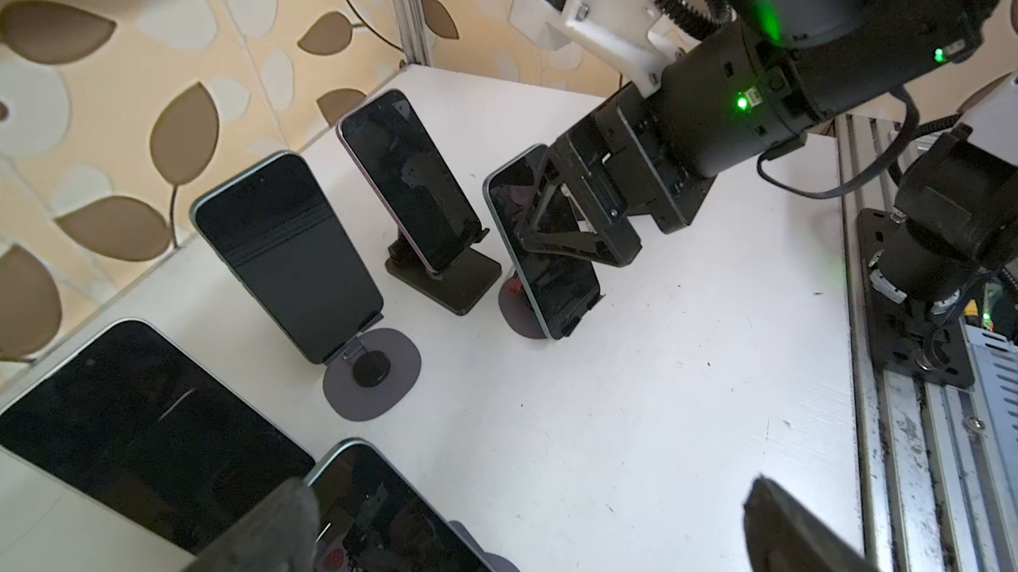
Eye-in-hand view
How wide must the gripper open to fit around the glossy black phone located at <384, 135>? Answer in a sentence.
It's about 2.7 in across.

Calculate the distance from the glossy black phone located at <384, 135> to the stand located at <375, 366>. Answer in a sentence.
My estimate is 7.5 in.

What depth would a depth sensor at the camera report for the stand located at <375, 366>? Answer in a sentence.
Its depth is about 15.3 in.

